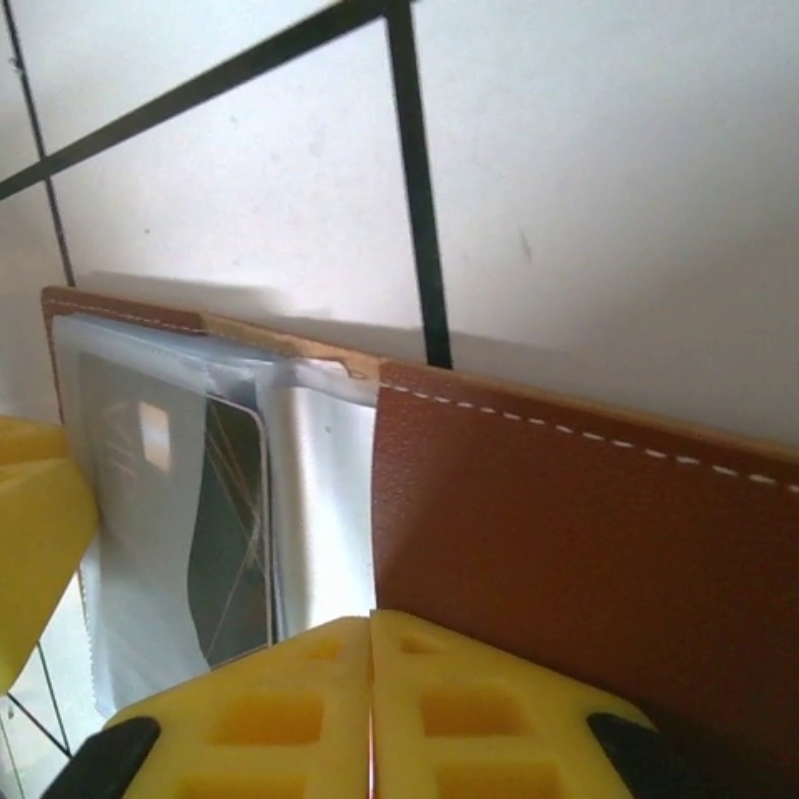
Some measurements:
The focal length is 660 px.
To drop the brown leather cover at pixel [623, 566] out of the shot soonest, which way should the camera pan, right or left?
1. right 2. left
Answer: 2
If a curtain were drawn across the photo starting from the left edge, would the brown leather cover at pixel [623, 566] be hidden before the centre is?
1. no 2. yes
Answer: 1
